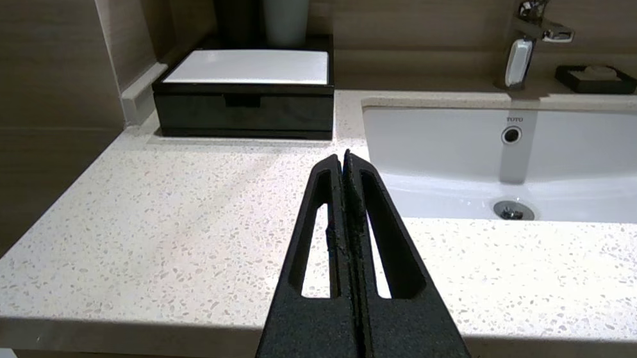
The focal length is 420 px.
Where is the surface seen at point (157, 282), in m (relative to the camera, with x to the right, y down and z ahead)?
(-0.126, 0.081, 0.321)

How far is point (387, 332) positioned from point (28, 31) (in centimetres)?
57.9

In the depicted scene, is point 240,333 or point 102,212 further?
point 102,212

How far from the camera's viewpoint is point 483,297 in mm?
311

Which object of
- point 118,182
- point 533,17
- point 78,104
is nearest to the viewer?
point 118,182

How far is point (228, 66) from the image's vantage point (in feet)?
1.797

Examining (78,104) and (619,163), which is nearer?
(78,104)

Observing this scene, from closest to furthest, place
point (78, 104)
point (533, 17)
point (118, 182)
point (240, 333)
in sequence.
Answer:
1. point (240, 333)
2. point (118, 182)
3. point (78, 104)
4. point (533, 17)

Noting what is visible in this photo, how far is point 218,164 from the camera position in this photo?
47.1cm

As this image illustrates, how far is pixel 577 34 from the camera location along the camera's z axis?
0.702 m

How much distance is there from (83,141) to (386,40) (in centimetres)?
49.8

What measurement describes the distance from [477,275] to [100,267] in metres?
0.304

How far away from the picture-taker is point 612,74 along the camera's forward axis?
0.683 m

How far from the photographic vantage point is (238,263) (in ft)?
1.112

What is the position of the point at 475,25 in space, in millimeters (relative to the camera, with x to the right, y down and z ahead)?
(256, -251, 701)

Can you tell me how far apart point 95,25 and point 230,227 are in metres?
0.300

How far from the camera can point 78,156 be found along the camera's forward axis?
0.576 meters

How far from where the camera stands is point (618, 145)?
2.200 feet

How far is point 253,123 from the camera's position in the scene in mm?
512

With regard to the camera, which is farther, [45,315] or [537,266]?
[537,266]

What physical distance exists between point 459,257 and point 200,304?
0.686 feet

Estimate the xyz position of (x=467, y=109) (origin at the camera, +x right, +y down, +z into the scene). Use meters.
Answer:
(0.228, -0.106, 0.654)

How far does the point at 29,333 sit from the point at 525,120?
0.678 m
